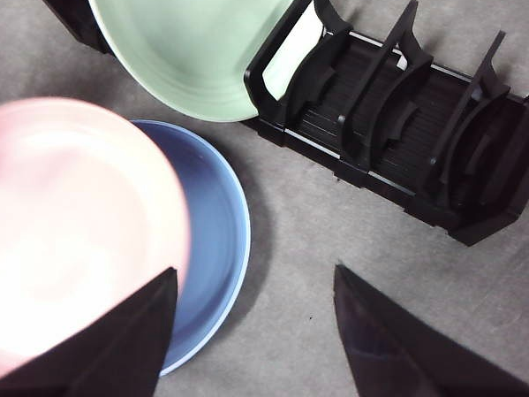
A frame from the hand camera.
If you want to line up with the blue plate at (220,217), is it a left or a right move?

left

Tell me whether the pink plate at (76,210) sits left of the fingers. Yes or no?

Yes

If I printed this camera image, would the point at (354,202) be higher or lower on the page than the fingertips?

Higher

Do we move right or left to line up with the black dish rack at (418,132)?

right

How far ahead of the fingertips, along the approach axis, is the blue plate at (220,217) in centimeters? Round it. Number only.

18

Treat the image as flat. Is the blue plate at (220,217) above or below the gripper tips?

Above

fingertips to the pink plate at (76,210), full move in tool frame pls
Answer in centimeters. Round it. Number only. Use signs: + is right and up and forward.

-12, -4, 14

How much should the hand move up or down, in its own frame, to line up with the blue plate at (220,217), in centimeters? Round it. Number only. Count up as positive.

-7

